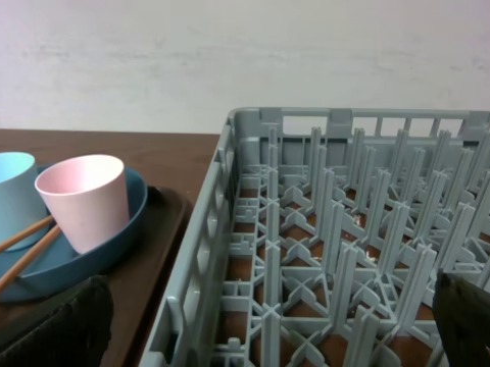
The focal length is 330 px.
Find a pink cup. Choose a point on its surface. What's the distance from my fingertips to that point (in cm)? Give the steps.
Where the fingertips would meet: at (264, 303), depth ~ 9.5 cm
Pink cup: at (75, 177), depth ~ 32.9 cm
Ahead = object depth - fingertip depth = 32.9 - 9.5 = 23.4 cm
Right of the fingertips ~ -19.0 cm
Down from the fingertips ~ -3.9 cm
Total distance = sqrt(ahead**2 + right**2 + down**2) = sqrt(23.4**2 + (-19.0)**2 + (-3.9)**2) = 30.4 cm
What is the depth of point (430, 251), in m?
0.224
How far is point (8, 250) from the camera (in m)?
0.333
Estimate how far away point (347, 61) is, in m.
0.536
